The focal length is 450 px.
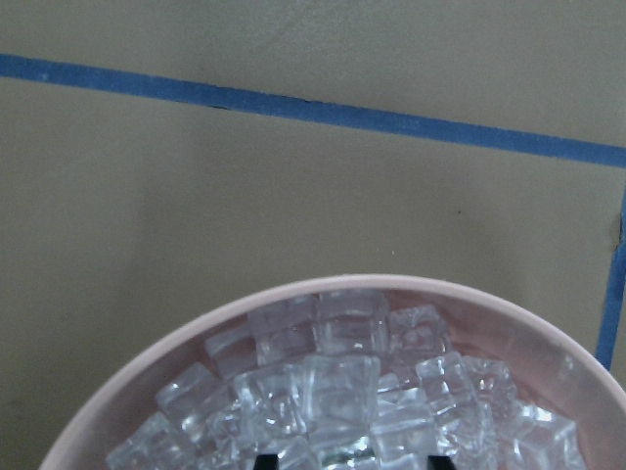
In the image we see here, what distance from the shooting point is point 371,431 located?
0.16m

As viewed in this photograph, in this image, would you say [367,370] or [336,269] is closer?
[367,370]

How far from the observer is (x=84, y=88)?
20.5 centimetres

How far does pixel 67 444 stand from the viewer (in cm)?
11.9

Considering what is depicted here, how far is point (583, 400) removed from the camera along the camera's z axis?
0.15 metres

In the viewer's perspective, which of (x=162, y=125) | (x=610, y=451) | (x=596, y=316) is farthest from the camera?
(x=596, y=316)

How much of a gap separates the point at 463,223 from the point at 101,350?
0.19 metres

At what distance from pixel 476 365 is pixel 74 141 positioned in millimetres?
198

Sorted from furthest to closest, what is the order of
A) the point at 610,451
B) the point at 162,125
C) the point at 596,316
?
the point at 596,316, the point at 162,125, the point at 610,451

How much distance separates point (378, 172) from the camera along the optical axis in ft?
0.72

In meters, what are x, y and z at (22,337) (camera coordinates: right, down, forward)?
(-0.137, 0.049, 0.212)

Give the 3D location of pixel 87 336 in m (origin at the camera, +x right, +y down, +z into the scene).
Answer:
(-0.107, 0.049, 0.214)

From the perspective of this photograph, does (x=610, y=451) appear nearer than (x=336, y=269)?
Yes

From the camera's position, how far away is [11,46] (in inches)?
7.91

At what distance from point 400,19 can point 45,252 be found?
19.9cm

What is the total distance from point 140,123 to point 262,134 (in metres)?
0.06

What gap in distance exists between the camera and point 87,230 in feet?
0.69

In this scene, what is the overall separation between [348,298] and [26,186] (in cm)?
15.8

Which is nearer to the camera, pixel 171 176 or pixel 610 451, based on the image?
pixel 610 451

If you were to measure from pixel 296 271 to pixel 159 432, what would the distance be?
9.0 centimetres

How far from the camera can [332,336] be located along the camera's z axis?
0.16 m

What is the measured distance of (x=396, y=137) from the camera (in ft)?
0.72

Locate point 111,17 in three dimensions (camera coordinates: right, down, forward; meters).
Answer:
(-0.091, -0.098, 0.204)
